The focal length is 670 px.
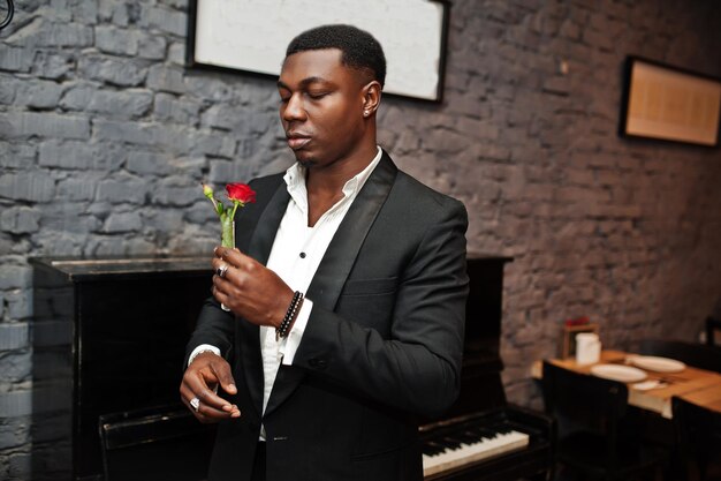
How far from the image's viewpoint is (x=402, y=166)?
10.4 feet

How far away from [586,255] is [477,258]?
1.60 meters

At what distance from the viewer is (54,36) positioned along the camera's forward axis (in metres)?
2.21

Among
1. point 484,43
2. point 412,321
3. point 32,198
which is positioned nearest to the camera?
point 412,321

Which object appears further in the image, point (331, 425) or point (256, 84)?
point (256, 84)

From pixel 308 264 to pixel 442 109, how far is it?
1.99m

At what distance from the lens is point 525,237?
12.3ft

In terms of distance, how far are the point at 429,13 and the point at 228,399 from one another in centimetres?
212

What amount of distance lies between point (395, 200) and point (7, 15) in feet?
4.82

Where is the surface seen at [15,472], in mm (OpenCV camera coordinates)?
(-1147, 770, 2229)

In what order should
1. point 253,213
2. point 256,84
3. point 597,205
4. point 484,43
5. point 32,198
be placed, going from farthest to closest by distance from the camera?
1. point 597,205
2. point 484,43
3. point 256,84
4. point 32,198
5. point 253,213

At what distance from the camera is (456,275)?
4.79ft

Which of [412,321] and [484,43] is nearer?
[412,321]

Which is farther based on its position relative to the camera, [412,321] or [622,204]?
[622,204]

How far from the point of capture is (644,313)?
453 centimetres

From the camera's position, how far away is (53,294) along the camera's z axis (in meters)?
2.11

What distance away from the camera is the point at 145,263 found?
215 cm

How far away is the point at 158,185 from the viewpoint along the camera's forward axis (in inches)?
96.9

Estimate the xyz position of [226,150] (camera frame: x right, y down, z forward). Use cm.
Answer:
(-52, -35, 262)

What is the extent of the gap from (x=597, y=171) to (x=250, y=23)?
96.1 inches

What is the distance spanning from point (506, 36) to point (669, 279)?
226cm

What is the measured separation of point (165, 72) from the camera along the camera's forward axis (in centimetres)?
243

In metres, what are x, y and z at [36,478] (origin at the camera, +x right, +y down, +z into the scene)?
(-1.08, 0.79, 2.22)
